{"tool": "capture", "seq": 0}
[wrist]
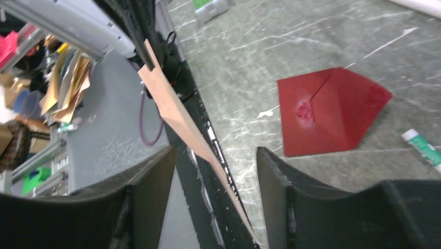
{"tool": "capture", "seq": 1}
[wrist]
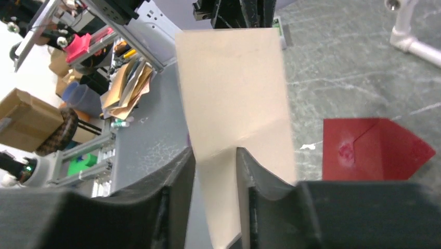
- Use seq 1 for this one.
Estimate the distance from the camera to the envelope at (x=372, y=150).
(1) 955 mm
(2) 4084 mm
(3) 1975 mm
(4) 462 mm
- 4
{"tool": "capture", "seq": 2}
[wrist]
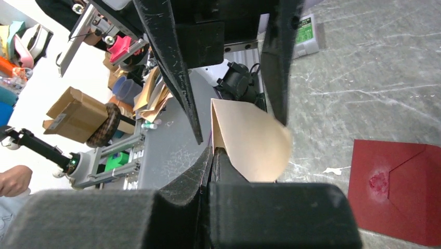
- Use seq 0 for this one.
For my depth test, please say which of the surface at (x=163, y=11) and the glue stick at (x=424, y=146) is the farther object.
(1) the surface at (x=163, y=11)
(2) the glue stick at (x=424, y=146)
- 1
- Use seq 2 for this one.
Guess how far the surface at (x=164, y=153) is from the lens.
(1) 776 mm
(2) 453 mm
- 1
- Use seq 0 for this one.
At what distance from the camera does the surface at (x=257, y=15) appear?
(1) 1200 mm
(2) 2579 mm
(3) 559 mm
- 3
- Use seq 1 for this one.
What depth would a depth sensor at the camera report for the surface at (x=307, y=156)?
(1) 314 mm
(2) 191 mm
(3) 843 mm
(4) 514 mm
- 4
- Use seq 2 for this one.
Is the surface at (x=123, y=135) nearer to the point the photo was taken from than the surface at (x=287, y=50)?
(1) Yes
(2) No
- 2
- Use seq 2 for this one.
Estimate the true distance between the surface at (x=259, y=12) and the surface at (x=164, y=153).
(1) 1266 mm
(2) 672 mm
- 2
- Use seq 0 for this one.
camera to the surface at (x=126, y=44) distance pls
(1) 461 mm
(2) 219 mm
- 1
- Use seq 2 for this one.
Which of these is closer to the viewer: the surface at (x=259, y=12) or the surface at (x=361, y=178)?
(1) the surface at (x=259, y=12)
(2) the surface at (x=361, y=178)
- 1
